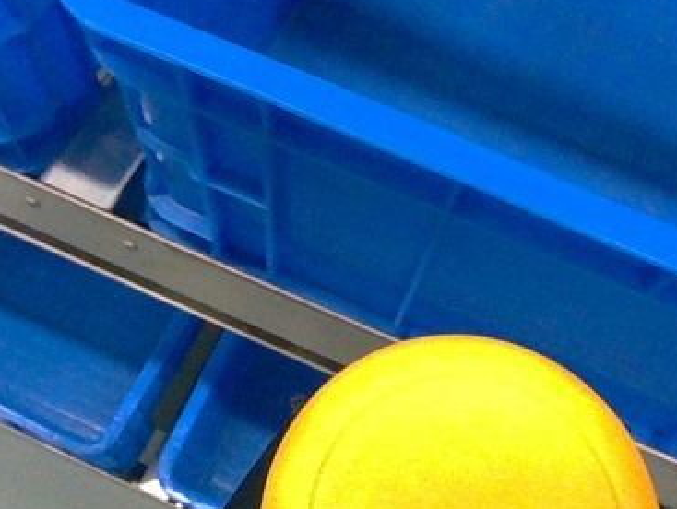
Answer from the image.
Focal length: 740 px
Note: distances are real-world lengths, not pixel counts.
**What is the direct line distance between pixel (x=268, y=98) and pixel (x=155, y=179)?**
I'd say 5.2 in.

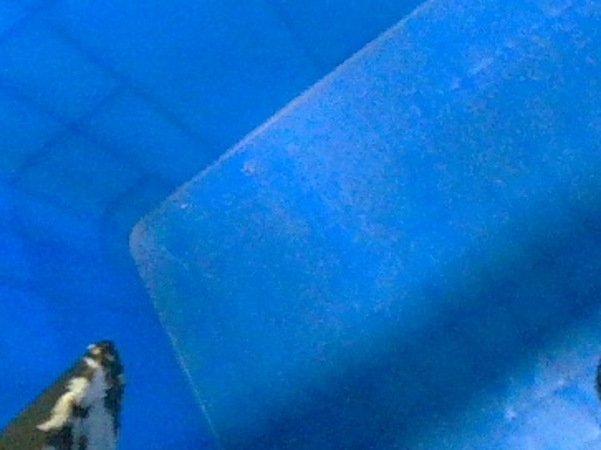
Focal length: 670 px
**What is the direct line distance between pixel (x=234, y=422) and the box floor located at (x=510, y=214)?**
I'd say 5.7 in.

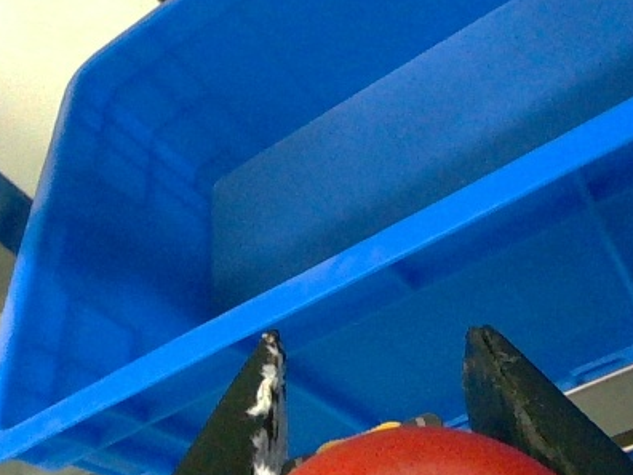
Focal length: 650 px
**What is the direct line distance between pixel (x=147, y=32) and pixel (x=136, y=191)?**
I'd say 4.7 in.

